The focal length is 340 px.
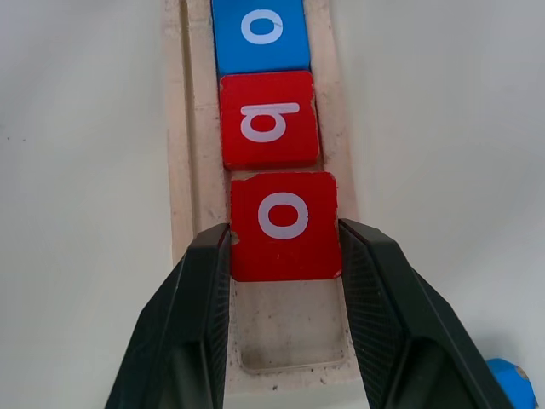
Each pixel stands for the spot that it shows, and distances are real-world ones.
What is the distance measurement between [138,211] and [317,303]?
0.220ft

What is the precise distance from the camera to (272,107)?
110 mm

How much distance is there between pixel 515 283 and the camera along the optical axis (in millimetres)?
108

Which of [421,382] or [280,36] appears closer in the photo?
[421,382]

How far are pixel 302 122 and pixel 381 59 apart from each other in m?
0.039

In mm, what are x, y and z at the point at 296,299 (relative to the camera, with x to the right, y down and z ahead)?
(9, 31, 108)

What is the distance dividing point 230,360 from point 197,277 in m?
0.049

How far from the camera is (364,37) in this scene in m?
0.120

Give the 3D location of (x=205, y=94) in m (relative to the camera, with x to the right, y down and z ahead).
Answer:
(-0.022, -0.038, 0.117)

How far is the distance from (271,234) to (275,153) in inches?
1.08

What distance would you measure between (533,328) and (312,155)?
0.089 metres

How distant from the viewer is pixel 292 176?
0.099 meters

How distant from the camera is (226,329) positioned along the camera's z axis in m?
0.083

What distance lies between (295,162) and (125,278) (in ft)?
0.223

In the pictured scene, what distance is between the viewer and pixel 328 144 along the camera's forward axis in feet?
0.373

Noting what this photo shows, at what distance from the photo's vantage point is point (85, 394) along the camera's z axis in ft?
0.356

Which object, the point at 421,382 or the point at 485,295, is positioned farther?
the point at 485,295

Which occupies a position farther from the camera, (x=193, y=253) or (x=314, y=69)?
(x=314, y=69)

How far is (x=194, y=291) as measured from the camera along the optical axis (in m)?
0.066

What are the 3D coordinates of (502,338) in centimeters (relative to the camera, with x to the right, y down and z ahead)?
(7.5, 4.3, 10.5)

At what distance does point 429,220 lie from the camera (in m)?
0.111
